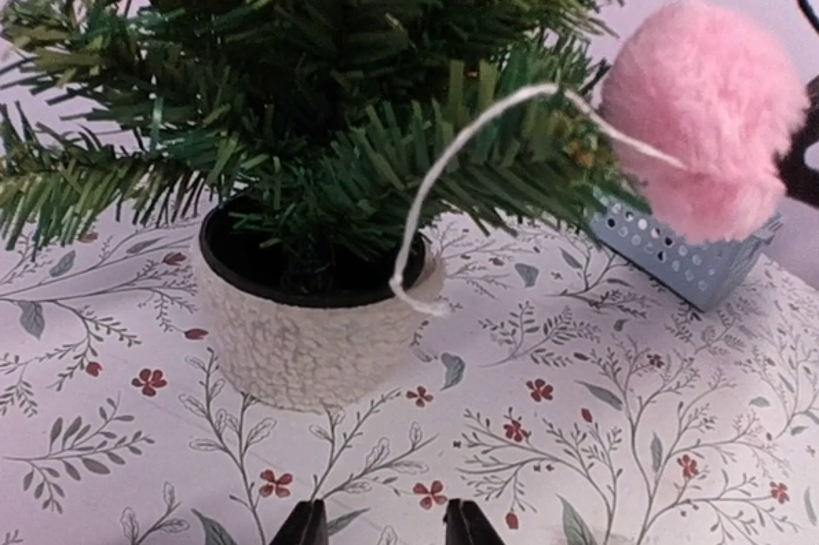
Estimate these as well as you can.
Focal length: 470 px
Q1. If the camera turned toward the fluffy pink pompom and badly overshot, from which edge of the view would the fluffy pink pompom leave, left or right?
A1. left

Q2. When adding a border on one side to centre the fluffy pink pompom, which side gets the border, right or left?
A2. right

